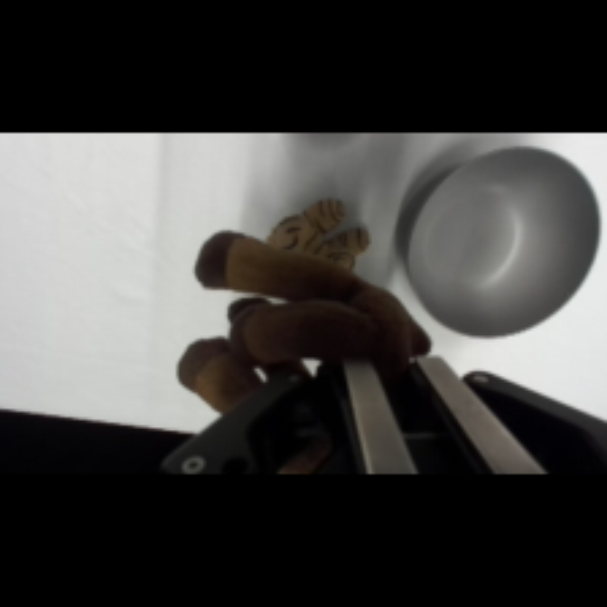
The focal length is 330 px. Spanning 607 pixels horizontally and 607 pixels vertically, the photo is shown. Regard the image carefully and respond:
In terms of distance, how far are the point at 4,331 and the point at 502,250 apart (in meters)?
0.58

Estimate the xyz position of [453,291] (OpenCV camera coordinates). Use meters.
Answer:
(0.168, -0.018, 0.369)

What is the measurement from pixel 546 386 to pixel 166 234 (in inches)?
19.54

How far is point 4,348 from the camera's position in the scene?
0.40m

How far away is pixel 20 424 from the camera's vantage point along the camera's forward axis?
430 millimetres

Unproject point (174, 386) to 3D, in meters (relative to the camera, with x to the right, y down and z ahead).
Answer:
(-0.164, 0.099, 0.413)

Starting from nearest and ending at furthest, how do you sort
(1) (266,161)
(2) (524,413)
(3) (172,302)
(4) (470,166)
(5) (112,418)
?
(2) (524,413)
(4) (470,166)
(1) (266,161)
(3) (172,302)
(5) (112,418)

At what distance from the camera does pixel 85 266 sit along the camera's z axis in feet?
1.21

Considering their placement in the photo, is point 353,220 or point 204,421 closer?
point 353,220

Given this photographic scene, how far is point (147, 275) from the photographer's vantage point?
1.218ft

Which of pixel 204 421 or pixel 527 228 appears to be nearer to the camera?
pixel 527 228

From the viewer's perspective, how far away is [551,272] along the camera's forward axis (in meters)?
0.34

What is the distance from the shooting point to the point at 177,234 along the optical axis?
358 millimetres

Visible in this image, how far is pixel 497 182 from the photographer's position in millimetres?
334

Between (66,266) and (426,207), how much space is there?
399 mm

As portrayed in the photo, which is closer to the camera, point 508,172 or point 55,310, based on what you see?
point 508,172

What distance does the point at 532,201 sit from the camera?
1.101 feet

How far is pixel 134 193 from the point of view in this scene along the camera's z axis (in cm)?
34.5

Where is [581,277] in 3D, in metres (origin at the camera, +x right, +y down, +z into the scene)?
(0.269, -0.029, 0.319)

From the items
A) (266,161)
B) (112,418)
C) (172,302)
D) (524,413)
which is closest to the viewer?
(524,413)

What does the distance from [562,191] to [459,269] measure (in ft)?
0.37

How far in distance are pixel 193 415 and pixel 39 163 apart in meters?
0.33

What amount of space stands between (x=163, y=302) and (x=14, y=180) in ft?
0.62
